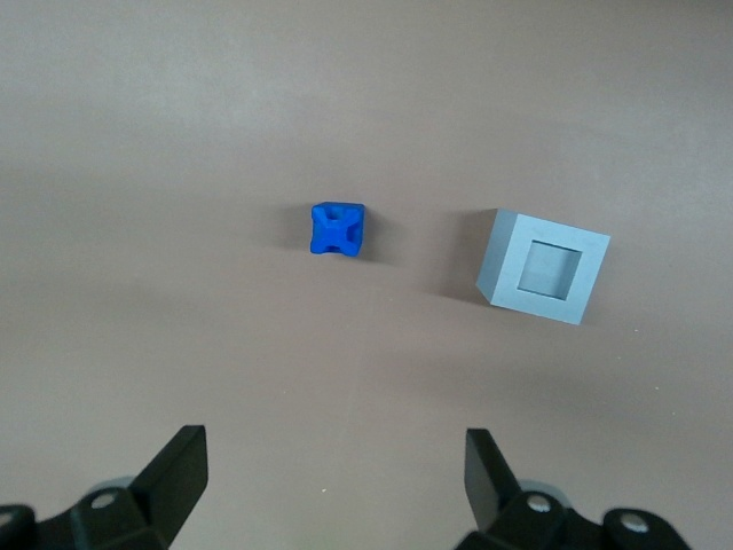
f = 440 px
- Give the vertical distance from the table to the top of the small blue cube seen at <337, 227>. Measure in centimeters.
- 9.2 cm.
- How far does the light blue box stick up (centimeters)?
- 7.9 cm.
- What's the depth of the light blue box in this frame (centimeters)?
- 43.1 cm.
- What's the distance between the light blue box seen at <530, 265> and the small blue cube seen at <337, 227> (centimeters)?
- 19.2 cm.
